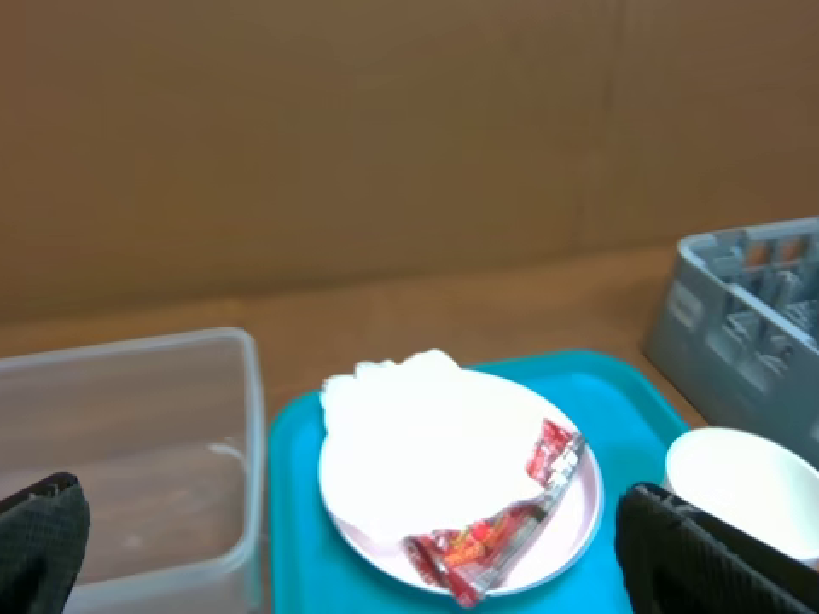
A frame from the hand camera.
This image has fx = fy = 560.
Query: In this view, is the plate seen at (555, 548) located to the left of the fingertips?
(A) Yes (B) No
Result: (B)
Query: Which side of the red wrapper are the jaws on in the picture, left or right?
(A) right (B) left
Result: (B)
